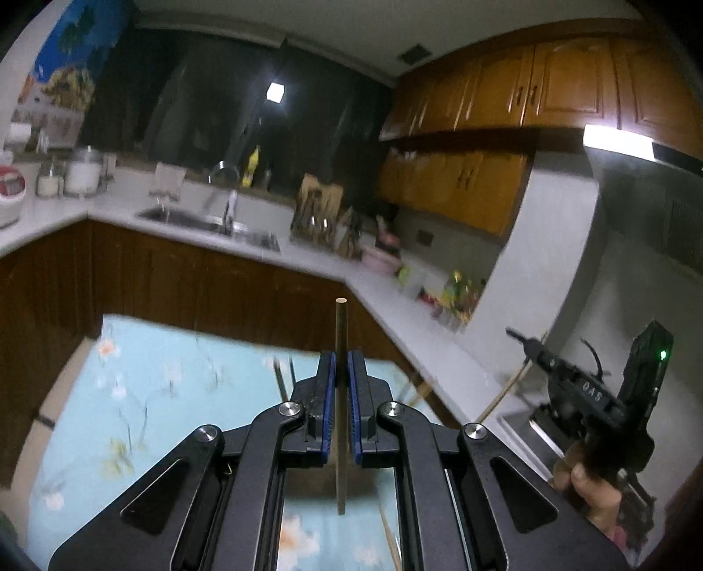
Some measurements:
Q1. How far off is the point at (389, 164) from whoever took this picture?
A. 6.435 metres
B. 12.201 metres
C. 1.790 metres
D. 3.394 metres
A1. C

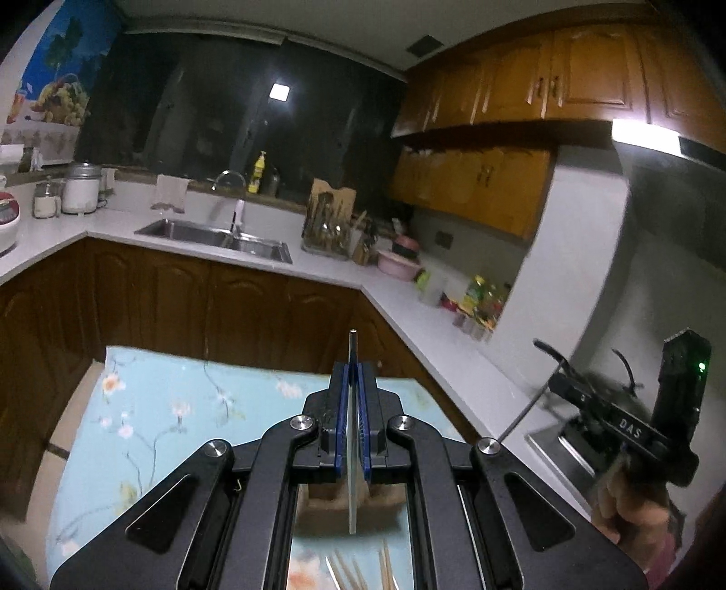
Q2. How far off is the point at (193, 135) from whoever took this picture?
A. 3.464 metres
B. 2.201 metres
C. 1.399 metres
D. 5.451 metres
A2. C

